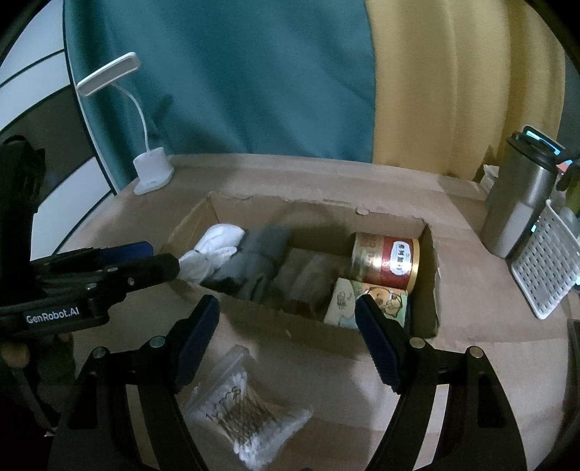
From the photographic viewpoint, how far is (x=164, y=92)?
1.351 feet

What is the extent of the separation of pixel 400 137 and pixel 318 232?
28.2 cm

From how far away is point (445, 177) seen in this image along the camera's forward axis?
1.195 ft

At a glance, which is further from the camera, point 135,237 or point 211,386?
point 135,237

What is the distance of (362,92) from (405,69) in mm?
96

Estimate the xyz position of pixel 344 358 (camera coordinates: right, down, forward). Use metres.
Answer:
(0.052, 0.109, 0.176)

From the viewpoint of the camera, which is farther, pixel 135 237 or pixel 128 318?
pixel 135 237

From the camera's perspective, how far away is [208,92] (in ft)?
1.324

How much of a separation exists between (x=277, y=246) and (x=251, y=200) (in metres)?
0.065

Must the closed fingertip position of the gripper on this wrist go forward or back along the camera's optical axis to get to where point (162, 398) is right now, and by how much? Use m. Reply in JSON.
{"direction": "back", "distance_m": 0.084}

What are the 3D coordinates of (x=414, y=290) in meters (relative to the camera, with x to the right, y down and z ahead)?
(0.121, 0.050, 0.183)

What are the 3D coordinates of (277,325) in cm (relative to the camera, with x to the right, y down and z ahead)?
(-0.7, 7.1, 17.1)

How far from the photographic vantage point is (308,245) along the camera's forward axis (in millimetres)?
263

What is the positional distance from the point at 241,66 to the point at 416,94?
330 mm

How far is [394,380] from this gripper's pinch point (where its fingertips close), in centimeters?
7.9

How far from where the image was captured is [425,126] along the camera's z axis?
31.4 centimetres

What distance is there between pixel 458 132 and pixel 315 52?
29.7cm

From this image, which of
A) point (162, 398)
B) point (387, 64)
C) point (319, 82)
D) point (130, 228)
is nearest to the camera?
point (162, 398)

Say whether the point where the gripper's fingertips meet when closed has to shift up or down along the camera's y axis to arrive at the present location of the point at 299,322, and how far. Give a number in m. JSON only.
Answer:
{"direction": "down", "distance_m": 0.021}

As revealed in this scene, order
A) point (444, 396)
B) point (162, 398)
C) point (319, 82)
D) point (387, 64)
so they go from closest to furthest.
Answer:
point (162, 398) → point (444, 396) → point (387, 64) → point (319, 82)

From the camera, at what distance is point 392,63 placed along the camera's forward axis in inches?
10.01

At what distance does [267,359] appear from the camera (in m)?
0.185

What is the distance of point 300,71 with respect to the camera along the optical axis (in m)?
0.325

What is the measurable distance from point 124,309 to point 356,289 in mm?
291

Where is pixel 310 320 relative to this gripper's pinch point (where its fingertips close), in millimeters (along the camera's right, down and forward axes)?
(15, 17, 9)

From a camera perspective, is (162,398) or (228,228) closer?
(162,398)

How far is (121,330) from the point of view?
21.3 cm
